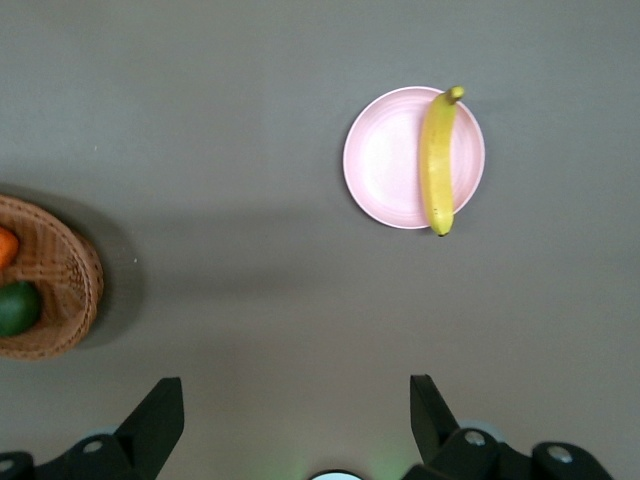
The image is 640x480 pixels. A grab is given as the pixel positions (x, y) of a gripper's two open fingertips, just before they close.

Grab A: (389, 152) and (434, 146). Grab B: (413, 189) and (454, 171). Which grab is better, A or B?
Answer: B

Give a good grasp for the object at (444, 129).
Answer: [[411, 167], [453, 165]]

